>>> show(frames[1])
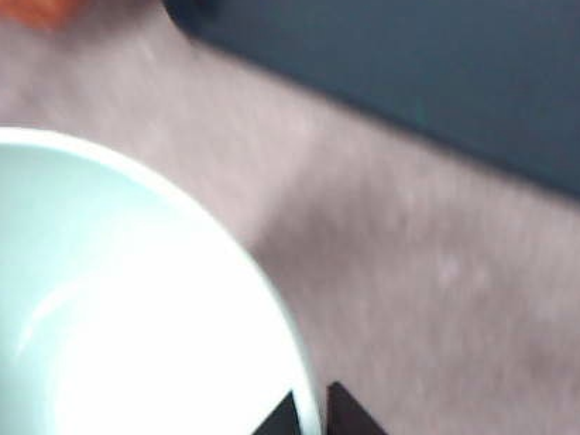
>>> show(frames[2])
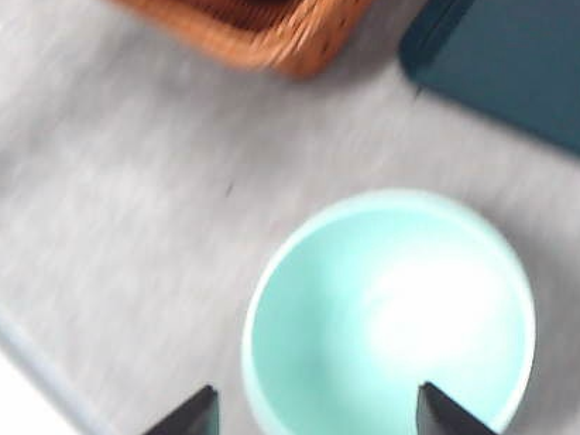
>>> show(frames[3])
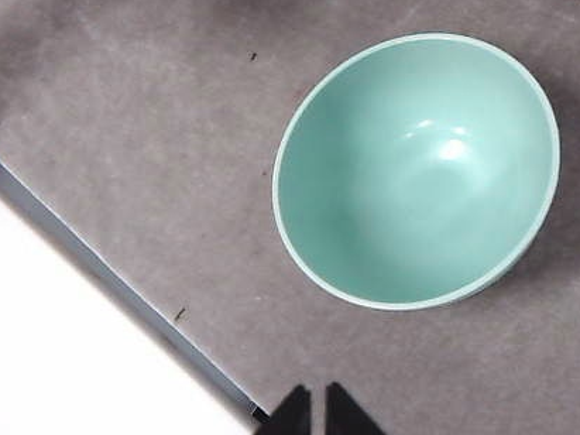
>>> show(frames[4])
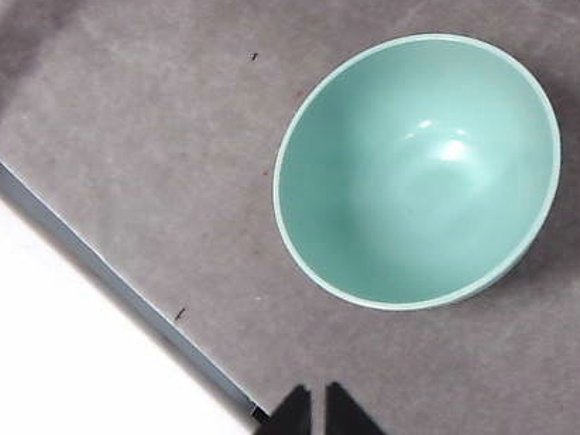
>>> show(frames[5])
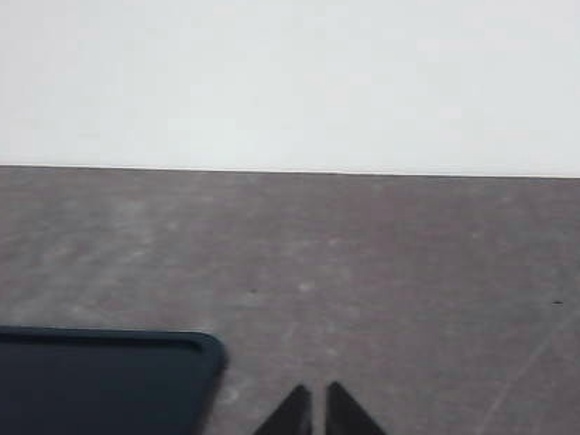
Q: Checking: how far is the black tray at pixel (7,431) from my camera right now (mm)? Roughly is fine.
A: Somewhere near 338 millimeters.
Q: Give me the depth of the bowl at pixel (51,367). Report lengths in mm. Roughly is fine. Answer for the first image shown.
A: Looks like 164 millimeters.
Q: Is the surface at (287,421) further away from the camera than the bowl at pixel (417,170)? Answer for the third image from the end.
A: no
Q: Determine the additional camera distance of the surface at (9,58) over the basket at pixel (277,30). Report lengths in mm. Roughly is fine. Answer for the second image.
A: Depth difference is 193 millimeters.
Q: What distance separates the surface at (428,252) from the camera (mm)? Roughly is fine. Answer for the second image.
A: Close to 292 millimeters.
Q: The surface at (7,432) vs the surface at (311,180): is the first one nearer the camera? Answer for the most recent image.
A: yes
